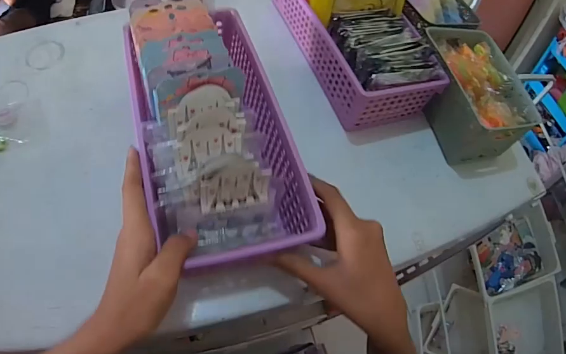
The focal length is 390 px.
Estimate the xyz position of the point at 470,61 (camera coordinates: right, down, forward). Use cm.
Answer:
(22.1, -12.0, 39.7)

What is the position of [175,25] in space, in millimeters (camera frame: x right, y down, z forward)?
(-81, -118, 280)

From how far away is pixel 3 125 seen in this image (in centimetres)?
32.5

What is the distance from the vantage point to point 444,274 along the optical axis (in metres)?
1.444

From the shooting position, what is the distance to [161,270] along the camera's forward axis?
220 mm

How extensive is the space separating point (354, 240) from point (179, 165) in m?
0.130

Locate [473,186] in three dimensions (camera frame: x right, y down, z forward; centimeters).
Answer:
(21.4, 1.5, 40.0)

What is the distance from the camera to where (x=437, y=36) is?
1.315 ft

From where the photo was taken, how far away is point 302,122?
0.398m

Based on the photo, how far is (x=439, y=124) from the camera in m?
0.408

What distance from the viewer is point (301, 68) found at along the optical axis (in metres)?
0.438

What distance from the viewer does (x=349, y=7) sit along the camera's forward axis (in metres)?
0.375

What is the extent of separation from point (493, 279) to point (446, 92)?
3.194 ft

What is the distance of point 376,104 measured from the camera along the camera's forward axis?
0.372 metres
